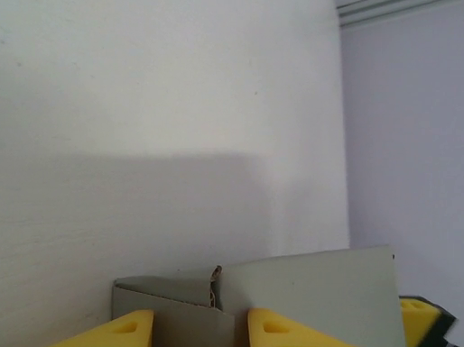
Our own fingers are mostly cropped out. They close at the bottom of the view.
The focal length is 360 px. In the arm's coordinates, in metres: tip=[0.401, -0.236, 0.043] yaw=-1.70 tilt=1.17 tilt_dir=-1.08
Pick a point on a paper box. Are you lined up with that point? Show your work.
Paper box: pixel (199, 345)
Spot straight below the gripper: (109, 319)
Offset right in the picture ≈ -0.012 m (as if seen from straight overhead; perspective puts the point's pixel right of the landing spot)
Offset up in the picture ≈ 0.000 m
Picture right, in the arm's axes = (cos(yaw), sin(yaw)) = (cos(-1.70), sin(-1.70)) = (-0.129, -0.992)
Picture up, in the arm's axes = (-sin(yaw), cos(yaw)) = (0.992, -0.129)
Move = offset right * picture right + offset up * picture up = -0.012 * (-0.129, -0.992) + 0.000 * (0.992, -0.129) = (0.002, 0.012) m
New position = tip + move = (0.401, -0.236) + (0.002, 0.012) = (0.403, -0.224) m
Length of the move = sqrt(0.002^2 + 0.012^2) = 0.012 m
Lined up (within 0.02 m)? 0.012 < 0.02, so yes
